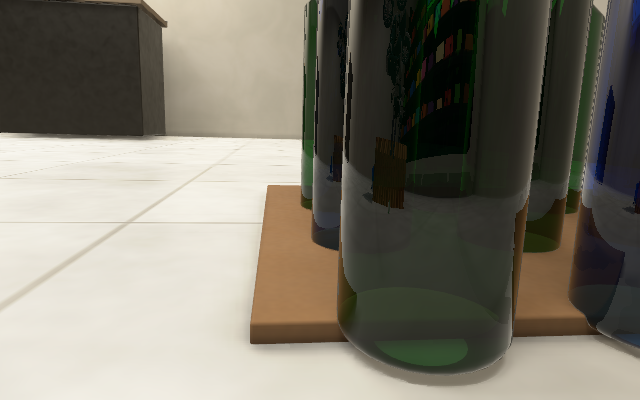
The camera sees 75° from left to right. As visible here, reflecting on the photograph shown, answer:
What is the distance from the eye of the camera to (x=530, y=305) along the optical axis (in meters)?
0.244

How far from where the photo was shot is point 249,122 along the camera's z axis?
329.4 cm

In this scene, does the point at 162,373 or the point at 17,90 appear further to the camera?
the point at 17,90

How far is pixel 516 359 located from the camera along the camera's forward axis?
0.208 meters

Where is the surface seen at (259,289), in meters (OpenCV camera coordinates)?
(-0.037, 0.055, 0.256)

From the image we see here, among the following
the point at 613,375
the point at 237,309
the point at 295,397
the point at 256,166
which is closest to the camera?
the point at 295,397

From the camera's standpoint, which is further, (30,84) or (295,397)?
(30,84)

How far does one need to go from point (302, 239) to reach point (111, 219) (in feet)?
0.809

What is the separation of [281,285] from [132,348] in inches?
3.58

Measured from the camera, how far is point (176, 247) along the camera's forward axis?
37.7cm

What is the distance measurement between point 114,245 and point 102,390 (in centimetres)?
22.7

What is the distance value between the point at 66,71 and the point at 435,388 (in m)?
2.825

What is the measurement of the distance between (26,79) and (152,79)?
2.234ft

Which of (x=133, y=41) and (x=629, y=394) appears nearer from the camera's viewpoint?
(x=629, y=394)

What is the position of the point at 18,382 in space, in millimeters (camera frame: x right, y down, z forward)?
(-129, 78, 179)

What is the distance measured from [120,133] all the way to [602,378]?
2712 millimetres

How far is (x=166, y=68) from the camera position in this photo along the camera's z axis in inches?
124.40

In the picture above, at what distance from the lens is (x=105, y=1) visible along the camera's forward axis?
2.348 m

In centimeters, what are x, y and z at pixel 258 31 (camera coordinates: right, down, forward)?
(-46.9, -128.6, 318.2)

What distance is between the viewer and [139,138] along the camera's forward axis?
2681 mm

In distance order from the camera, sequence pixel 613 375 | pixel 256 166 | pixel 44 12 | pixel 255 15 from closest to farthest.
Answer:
pixel 613 375 < pixel 256 166 < pixel 44 12 < pixel 255 15

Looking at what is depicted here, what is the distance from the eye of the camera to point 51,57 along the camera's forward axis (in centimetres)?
239.5

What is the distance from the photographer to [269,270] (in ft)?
0.951
